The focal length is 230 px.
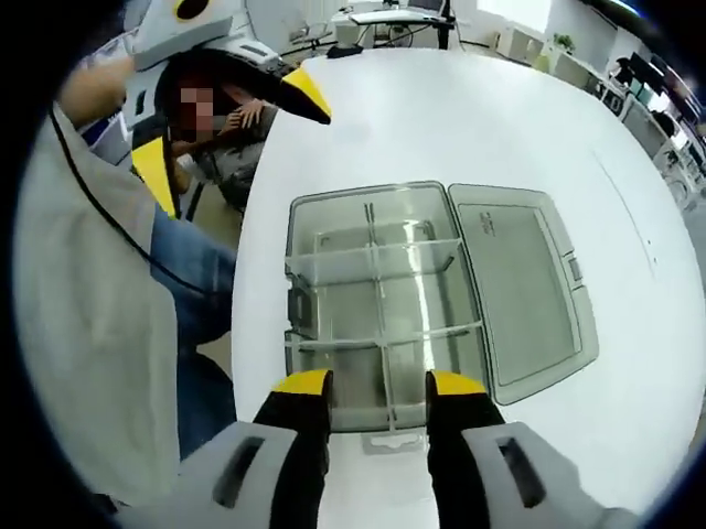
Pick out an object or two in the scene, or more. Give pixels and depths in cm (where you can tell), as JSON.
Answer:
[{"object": "clear compartment box", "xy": [381, 309]}, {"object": "white table", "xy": [463, 121], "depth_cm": 26.4}]

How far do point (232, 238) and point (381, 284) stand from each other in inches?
48.16

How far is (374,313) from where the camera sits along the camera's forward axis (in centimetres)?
17.7

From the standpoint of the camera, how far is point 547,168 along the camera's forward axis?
0.741 feet

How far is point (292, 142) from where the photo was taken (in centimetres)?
26.9

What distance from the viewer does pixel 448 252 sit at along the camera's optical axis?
6.02 inches

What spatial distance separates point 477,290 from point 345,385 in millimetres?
114

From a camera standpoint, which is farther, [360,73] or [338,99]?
[360,73]

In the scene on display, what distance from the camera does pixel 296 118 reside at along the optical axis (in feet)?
0.970

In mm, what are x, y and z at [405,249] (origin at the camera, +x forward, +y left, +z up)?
(146, -22, 12)

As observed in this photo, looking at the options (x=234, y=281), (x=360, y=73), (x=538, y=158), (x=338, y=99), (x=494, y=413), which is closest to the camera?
(x=494, y=413)

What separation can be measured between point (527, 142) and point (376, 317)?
12.73 inches

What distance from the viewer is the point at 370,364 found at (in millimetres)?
162

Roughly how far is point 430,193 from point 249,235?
0.178 m

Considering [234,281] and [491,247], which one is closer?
[491,247]

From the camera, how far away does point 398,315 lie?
17.4 cm

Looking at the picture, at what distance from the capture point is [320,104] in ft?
0.411

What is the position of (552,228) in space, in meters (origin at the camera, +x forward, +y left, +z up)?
(0.168, -0.170, 0.037)
